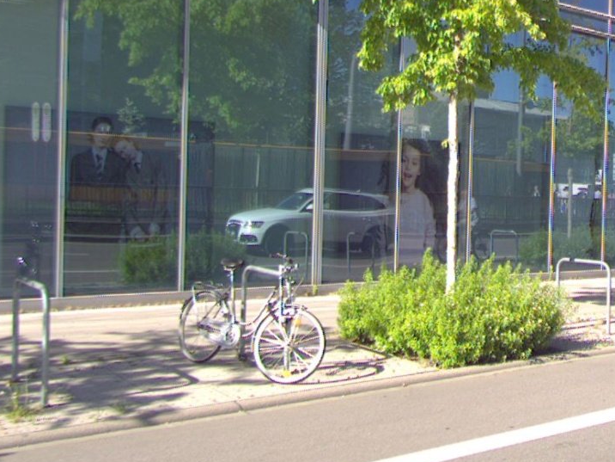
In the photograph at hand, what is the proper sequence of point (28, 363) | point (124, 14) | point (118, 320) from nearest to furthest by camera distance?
point (28, 363)
point (118, 320)
point (124, 14)

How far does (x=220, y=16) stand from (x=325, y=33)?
1.75 m

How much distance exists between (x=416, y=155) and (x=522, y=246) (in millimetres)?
6918

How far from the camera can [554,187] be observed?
49.2ft

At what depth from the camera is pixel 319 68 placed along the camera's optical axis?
12.4 meters

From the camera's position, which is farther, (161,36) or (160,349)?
(161,36)

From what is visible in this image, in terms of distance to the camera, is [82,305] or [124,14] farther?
[124,14]

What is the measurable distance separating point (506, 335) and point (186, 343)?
3.09 m

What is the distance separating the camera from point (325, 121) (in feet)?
40.9

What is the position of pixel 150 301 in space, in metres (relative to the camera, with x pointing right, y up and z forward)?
(-1.92, -0.85, 11.28)

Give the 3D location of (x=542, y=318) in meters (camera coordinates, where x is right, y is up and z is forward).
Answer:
(2.43, -0.87, 8.56)

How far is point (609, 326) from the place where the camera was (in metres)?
10.1

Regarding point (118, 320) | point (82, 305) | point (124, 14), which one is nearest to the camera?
point (118, 320)

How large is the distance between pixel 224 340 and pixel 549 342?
11.2 ft

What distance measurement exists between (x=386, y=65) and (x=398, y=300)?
10.8 ft

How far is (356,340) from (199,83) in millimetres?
7289

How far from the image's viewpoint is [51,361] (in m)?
8.09

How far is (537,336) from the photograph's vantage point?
863 centimetres

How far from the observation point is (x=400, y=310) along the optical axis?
345 inches

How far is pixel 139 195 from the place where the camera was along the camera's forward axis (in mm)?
37843

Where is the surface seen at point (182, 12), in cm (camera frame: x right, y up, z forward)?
(-193, 337, 1405)

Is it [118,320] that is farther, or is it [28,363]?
[118,320]

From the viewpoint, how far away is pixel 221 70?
1399 centimetres
